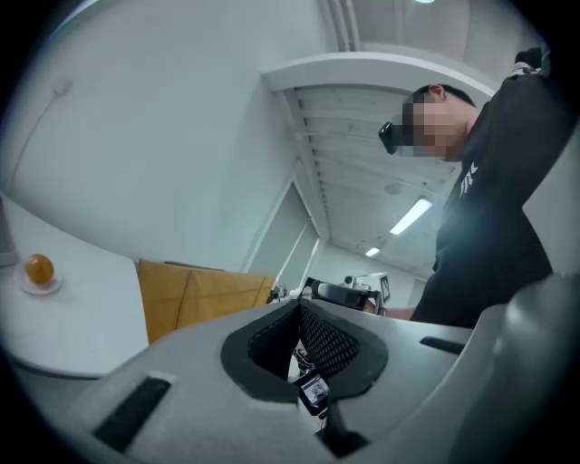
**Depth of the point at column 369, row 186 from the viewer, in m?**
1.94 metres

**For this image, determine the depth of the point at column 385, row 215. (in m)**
2.32 metres

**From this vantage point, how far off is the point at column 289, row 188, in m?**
2.07 metres

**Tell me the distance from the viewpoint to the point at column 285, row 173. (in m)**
1.65 metres

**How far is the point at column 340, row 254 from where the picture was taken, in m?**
4.37 metres

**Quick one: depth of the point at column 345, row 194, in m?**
2.38 metres

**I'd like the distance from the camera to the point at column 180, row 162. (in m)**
0.66 metres

